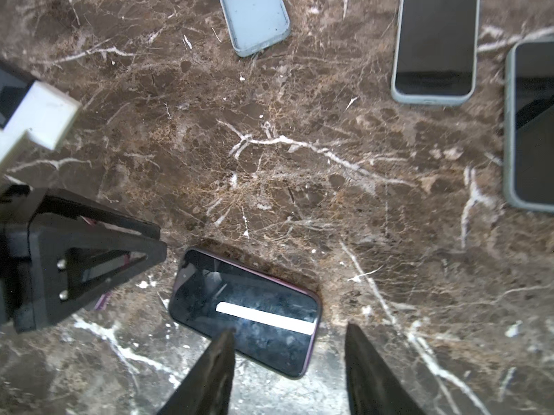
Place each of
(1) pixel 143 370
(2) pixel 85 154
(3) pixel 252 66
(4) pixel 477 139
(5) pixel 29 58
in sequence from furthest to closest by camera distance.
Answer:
(5) pixel 29 58, (2) pixel 85 154, (3) pixel 252 66, (1) pixel 143 370, (4) pixel 477 139

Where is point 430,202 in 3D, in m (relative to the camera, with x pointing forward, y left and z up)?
(0.208, -0.143, 0.004)

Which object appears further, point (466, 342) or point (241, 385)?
point (241, 385)

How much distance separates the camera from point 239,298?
0.228 m

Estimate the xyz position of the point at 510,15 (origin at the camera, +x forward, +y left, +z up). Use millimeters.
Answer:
(219, -236, 181)

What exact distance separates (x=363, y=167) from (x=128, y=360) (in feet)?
1.022

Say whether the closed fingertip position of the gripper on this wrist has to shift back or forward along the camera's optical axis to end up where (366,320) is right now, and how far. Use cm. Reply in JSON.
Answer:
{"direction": "forward", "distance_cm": 11.1}

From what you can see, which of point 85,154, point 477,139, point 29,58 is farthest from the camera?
point 29,58

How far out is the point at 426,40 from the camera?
0.226 m

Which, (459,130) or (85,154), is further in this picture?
(85,154)

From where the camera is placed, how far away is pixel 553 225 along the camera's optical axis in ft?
0.593

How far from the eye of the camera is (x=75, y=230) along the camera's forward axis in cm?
15.3

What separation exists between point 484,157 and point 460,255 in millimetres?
88

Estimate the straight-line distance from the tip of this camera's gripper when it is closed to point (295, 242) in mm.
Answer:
142

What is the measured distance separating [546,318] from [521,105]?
6.66 inches

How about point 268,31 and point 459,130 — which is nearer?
point 459,130

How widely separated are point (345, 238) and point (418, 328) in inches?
3.67

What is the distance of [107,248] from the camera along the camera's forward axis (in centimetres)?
16.6

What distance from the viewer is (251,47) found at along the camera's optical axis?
0.285 metres

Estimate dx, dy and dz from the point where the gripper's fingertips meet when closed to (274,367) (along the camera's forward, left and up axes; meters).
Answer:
(0.118, 0.006, -0.087)

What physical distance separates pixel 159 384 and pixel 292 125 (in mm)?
288

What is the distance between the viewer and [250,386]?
22.3 centimetres

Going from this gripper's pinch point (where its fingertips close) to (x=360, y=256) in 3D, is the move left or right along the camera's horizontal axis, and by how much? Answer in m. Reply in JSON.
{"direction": "right", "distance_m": 0.076}

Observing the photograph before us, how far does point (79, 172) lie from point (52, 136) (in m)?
0.225

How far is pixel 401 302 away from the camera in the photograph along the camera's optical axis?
7.89 inches

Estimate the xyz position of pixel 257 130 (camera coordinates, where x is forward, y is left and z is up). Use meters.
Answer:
(0.268, 0.022, 0.082)

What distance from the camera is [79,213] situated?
19.1cm
